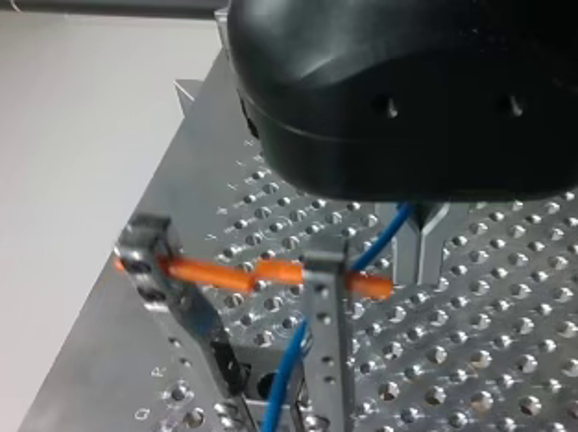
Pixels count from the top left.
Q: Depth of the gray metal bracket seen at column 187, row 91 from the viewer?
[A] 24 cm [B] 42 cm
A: B
